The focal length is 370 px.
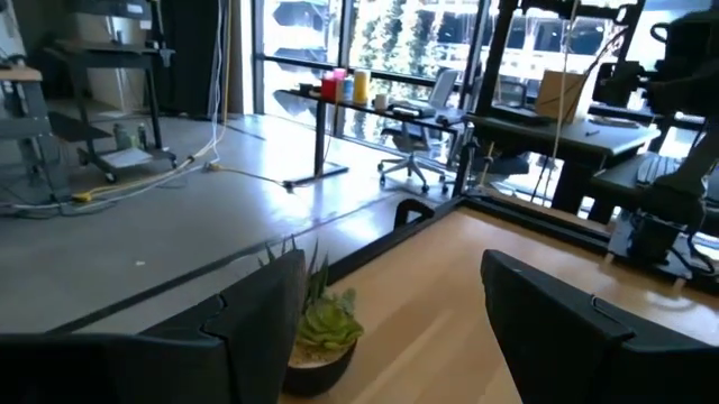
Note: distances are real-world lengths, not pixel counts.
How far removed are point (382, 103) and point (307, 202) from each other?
0.963m

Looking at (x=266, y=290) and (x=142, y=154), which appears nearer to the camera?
(x=266, y=290)

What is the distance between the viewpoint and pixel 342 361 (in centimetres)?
35.6

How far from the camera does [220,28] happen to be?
380.6 centimetres

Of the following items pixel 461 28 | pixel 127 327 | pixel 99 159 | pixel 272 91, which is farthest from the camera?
pixel 272 91

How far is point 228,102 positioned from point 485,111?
4134 mm

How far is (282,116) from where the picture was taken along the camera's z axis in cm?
476.4

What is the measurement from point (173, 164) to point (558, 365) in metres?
3.547

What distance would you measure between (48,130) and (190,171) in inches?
39.84

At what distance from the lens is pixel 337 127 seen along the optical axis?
13.657 feet

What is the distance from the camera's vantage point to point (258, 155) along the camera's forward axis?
12.009ft

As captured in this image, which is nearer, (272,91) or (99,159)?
(99,159)

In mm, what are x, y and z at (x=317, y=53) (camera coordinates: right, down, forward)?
(-526, -1775, 4199)

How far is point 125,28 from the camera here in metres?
2.804

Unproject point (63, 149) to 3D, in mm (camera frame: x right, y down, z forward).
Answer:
(-2731, -517, 3281)

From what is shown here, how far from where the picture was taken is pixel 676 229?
62.8cm

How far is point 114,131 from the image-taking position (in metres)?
3.155

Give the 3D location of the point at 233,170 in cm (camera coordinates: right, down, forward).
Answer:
(-116.9, -32.9, 327.5)

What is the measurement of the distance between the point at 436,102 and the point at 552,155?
2.209 m

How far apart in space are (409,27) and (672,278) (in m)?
3.442

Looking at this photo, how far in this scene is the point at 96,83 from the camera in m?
3.882

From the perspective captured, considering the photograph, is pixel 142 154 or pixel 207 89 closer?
pixel 142 154

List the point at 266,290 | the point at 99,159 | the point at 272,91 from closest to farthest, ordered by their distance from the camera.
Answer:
1. the point at 266,290
2. the point at 99,159
3. the point at 272,91
